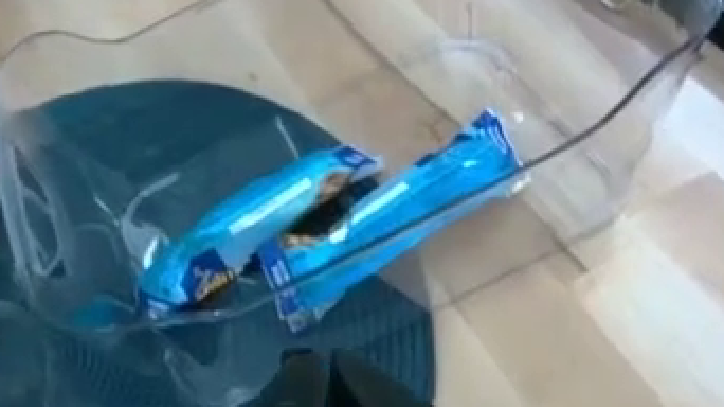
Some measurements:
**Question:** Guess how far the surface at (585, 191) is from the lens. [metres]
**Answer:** It's about 0.335 metres away.

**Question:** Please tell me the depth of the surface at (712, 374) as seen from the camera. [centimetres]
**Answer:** I'd say 27.7 centimetres.

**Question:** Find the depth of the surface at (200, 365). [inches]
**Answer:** Depth: 11.9 inches.

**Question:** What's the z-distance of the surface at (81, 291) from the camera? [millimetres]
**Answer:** Roughly 333 millimetres from the viewpoint.

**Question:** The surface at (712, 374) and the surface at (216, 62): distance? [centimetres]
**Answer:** approx 31.5 centimetres

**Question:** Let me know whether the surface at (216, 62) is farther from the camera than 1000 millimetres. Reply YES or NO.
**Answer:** NO

